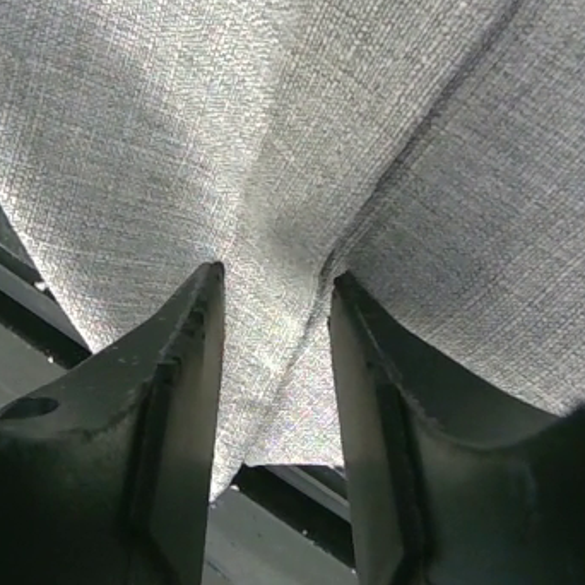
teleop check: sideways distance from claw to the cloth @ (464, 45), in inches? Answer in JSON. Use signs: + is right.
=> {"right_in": 1.3}
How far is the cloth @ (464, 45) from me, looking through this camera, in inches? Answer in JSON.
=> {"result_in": 4.3}
